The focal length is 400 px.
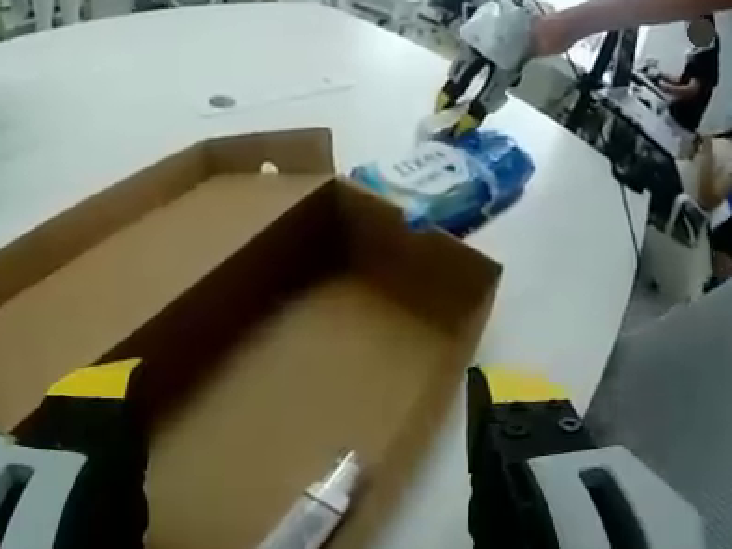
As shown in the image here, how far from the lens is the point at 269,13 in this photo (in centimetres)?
87.8

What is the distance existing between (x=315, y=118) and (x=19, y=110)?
46.0 cm

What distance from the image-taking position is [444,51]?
3.405 m

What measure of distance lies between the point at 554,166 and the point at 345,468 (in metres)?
0.632

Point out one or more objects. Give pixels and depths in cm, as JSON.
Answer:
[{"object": "round white table", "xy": [58, 125], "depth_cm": 37.5}, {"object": "open cardboard box", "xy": [244, 388], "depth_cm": 26.3}, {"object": "small bottle", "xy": [291, 531], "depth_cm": 18.8}]

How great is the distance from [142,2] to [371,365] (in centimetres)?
323.5

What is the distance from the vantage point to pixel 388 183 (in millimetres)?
373

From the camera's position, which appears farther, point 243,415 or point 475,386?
point 243,415

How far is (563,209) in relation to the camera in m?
0.557

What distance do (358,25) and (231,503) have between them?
1.142 metres

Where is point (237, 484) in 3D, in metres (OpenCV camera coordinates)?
(-0.074, 0.139, 0.218)

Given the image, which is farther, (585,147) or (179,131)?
(585,147)

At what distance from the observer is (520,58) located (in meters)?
0.388

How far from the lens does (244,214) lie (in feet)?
0.891

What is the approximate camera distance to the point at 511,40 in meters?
0.358

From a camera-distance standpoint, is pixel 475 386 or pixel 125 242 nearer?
pixel 475 386

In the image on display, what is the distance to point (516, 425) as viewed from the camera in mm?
88

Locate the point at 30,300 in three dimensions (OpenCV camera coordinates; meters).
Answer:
(-0.237, 0.032, 0.210)
